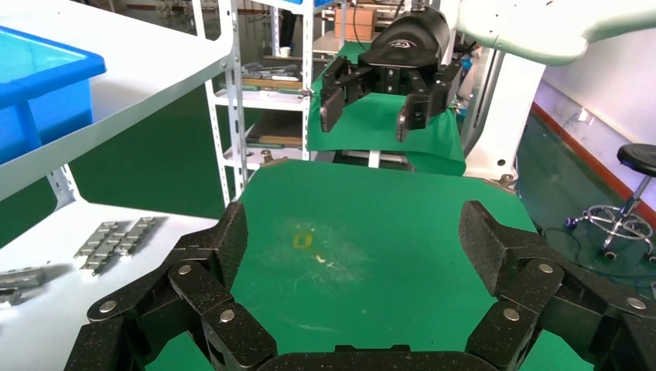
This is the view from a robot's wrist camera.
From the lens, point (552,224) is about 204 centimetres away.
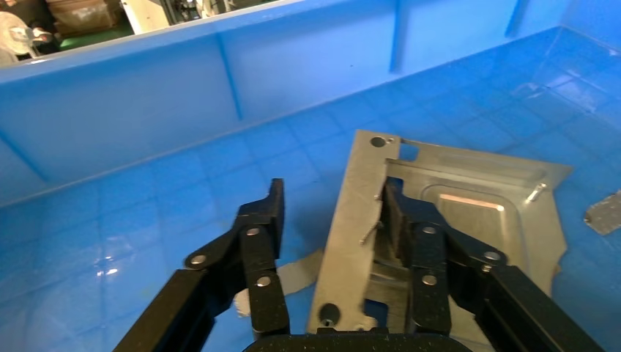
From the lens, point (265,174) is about 29 centimetres away.
